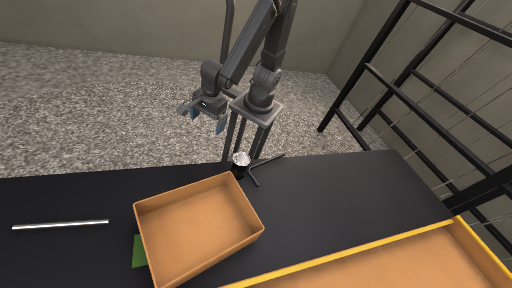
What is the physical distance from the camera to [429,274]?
772 millimetres

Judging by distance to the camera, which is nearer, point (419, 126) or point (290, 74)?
point (419, 126)

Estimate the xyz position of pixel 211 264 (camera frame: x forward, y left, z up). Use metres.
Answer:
(0.587, 0.127, -0.343)

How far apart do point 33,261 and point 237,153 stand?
2.072ft

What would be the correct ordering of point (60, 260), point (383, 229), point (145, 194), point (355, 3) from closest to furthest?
point (60, 260) < point (145, 194) < point (383, 229) < point (355, 3)

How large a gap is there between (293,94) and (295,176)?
209.4 centimetres

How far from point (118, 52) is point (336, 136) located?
2.763 metres

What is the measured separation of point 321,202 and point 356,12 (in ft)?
10.108

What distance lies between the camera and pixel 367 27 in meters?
2.744

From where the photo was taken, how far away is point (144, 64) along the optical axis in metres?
2.434

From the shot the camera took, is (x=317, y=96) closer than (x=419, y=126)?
No

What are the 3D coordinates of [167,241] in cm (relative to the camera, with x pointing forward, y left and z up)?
(62.1, 26.7, -29.4)

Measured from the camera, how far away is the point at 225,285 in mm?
556

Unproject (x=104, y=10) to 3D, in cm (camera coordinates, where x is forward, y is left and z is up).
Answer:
(211.4, 155.5, 137.0)

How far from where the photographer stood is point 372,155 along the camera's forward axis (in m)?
1.176

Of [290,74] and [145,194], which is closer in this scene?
[145,194]

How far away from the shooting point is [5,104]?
1.625 metres

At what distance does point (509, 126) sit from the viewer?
5.300 ft

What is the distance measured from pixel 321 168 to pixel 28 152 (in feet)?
6.354

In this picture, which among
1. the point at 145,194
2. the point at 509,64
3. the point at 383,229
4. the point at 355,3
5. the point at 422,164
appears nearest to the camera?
the point at 145,194

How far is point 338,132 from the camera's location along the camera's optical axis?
2.494 m

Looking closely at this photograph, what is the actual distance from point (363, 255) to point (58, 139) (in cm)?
207.7

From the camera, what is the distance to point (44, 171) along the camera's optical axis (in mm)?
1366
